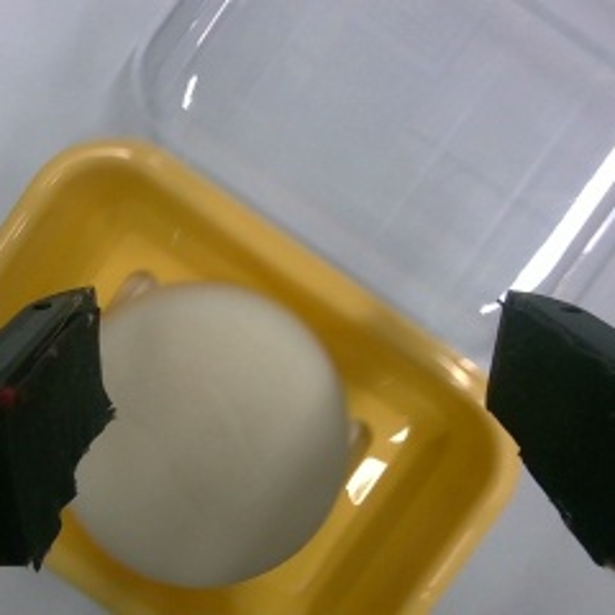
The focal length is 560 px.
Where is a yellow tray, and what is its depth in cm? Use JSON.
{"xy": [119, 213], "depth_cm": 14.6}
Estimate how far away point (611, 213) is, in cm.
15.9
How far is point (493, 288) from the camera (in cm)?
16.0
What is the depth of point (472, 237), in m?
0.160
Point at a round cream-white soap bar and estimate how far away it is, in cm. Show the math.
Pixel: (211, 472)
Edge pixels: (192, 584), (241, 291)
Apparent size = √((241 − 192)² + (584 − 291)²) = 297 px
True size ≈ 6.3 cm
Distance = focal length × true size ÷ apparent size = 560 × 6.3 ÷ 297 = 11.9 cm
